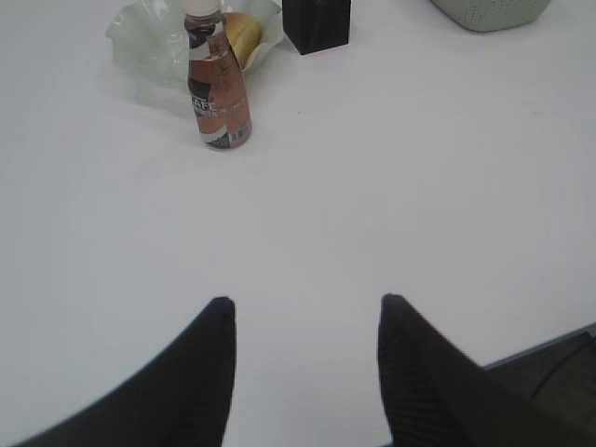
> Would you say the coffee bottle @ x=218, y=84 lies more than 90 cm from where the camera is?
no
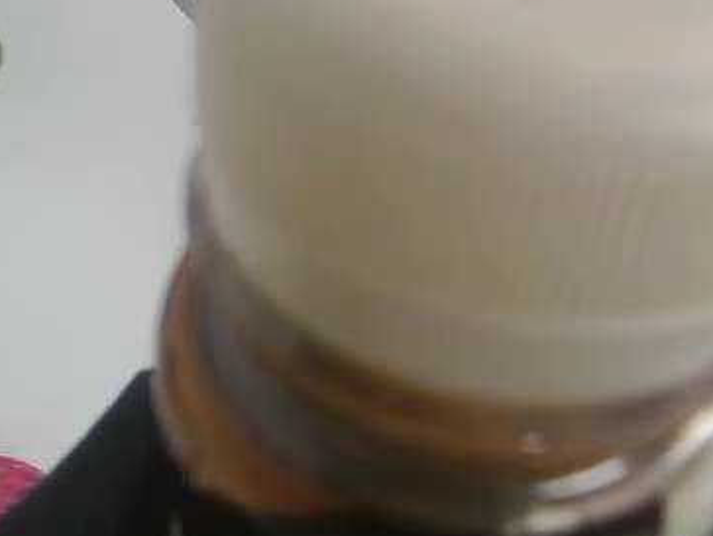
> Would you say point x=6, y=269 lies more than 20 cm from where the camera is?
yes
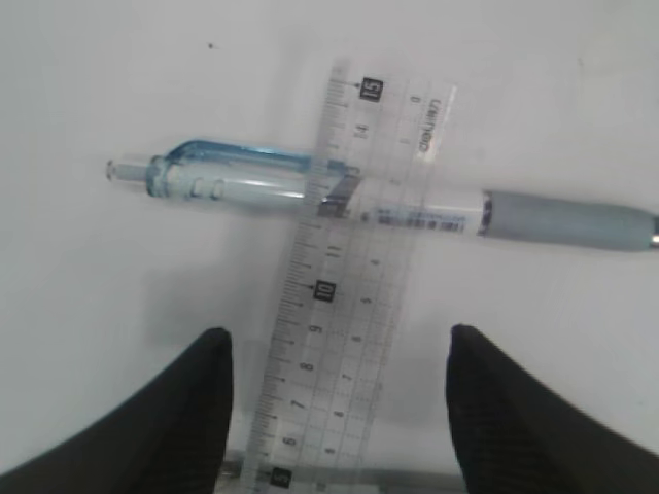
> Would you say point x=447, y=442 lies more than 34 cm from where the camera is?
no
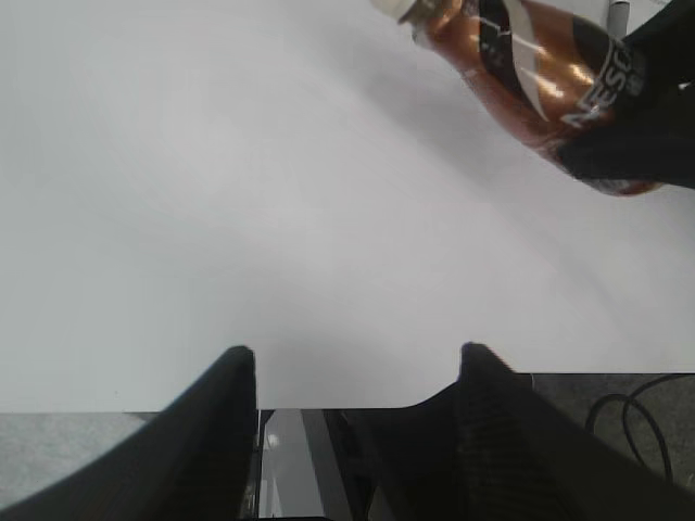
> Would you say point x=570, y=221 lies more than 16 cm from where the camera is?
yes
